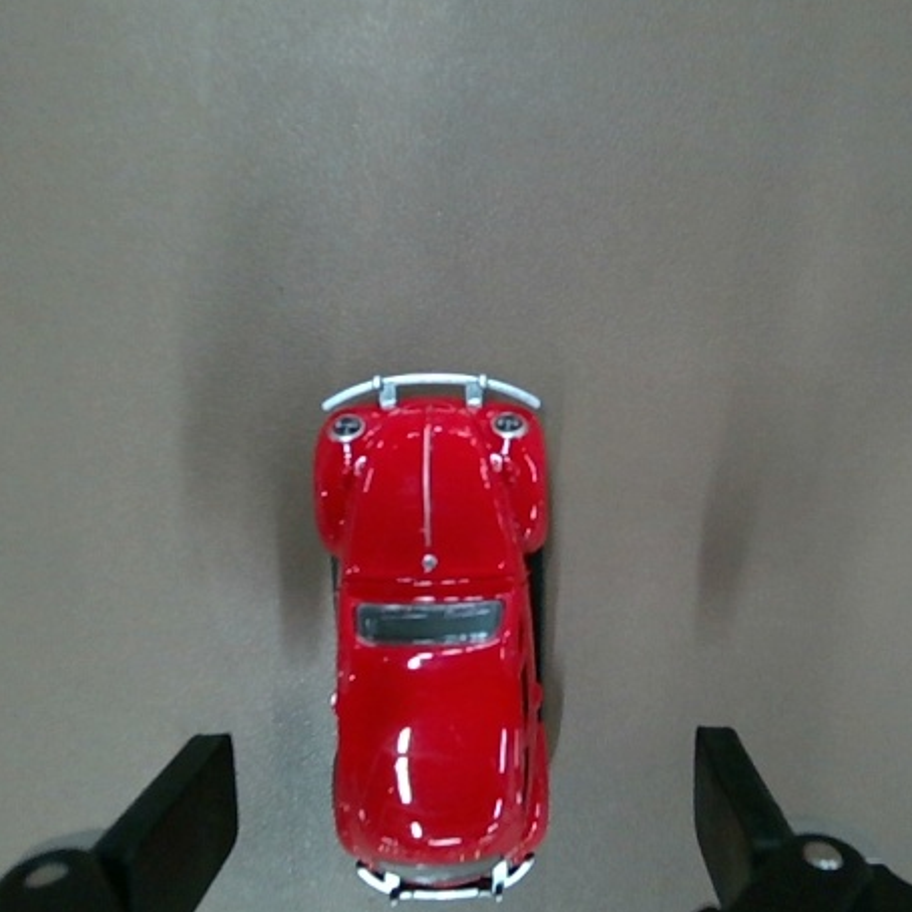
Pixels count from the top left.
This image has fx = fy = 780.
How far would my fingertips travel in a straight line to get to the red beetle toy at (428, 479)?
About 6.1cm
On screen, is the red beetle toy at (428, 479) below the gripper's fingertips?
No
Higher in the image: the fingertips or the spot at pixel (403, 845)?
The fingertips
